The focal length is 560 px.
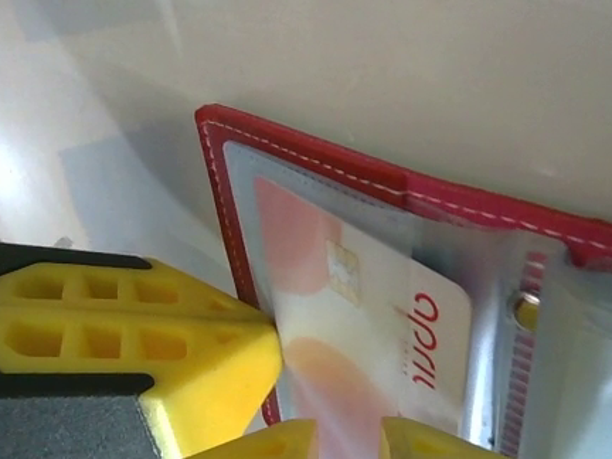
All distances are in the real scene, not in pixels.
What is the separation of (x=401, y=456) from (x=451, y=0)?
6.1cm

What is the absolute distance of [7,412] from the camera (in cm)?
9.8

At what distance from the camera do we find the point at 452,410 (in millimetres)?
93

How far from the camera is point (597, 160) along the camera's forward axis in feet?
0.21

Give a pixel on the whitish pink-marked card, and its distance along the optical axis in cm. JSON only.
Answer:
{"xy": [380, 340], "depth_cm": 10.1}

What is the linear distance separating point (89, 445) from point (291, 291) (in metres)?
0.05

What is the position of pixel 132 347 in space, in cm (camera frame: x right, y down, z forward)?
(-3.6, 2.5, 11.7)

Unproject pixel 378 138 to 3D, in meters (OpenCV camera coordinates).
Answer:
(0.012, -0.015, 0.092)

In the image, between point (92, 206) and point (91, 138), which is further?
point (92, 206)

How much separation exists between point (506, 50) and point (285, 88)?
4.7 cm

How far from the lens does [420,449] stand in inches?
3.04

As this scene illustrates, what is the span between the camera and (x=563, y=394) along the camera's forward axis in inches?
2.89

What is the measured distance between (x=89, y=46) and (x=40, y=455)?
0.374 feet

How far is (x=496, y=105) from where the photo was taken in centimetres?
7.3

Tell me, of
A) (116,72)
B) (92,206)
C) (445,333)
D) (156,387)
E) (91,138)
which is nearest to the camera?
(445,333)

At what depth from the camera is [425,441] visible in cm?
7.9

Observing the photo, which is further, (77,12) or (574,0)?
(77,12)

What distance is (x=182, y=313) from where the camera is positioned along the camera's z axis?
0.13m
